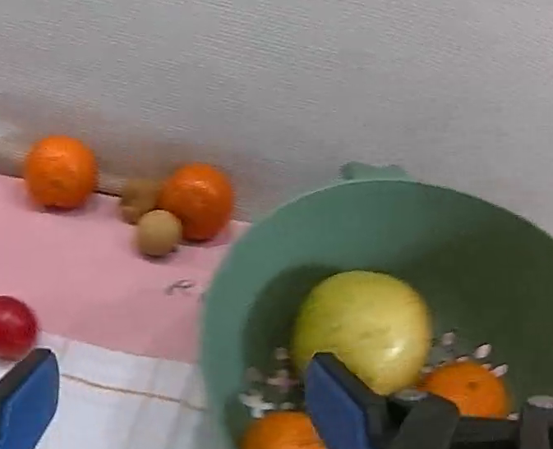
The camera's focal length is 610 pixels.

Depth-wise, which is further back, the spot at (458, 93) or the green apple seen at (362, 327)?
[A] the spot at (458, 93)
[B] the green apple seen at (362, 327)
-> A
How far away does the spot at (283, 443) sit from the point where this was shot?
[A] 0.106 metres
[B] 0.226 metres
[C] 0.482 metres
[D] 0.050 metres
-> B
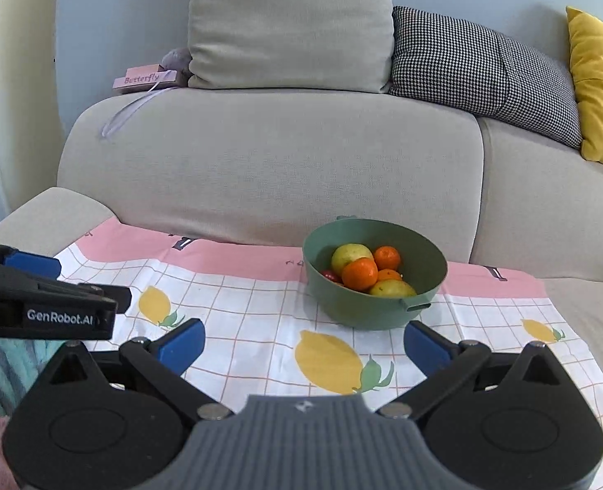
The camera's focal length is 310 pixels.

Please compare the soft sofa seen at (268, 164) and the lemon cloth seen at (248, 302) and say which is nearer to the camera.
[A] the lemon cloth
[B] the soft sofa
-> A
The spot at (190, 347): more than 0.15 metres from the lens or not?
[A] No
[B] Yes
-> A
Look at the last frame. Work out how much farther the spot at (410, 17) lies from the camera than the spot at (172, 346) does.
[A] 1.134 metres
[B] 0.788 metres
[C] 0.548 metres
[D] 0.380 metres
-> D
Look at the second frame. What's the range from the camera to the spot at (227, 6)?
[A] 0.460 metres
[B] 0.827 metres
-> A
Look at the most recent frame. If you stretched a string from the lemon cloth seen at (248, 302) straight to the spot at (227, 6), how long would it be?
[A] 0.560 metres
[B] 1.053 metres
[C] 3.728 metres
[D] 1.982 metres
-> A
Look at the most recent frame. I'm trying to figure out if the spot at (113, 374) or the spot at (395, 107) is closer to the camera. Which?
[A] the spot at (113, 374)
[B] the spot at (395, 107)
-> A
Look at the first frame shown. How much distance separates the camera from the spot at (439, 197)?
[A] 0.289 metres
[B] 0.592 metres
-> A
